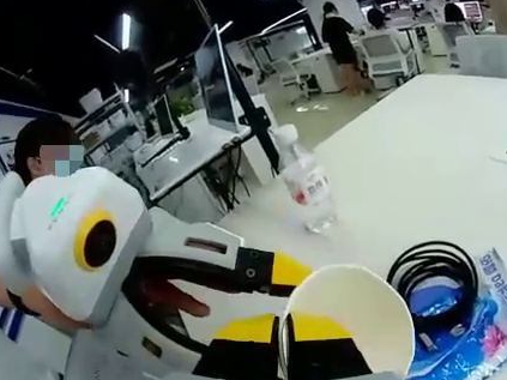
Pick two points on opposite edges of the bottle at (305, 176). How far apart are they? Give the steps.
Physical size: about 5.4 cm
Edge pixels: (287, 185), (322, 169)
Size in pixels = sqrt((322 - 287)^2 + (185 - 169)^2) = 38 px
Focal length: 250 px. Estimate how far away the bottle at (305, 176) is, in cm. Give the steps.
Depth = focal length * physical size / size in pixels = 250 * 5.4 / 38 = 35.5 cm
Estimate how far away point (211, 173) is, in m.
1.648
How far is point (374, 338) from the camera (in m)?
0.105
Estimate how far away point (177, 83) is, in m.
4.408
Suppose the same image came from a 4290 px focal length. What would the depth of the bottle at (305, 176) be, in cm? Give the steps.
Depth = focal length * physical size / size in pixels = 4290 * 5.4 / 38 = 609.6 cm
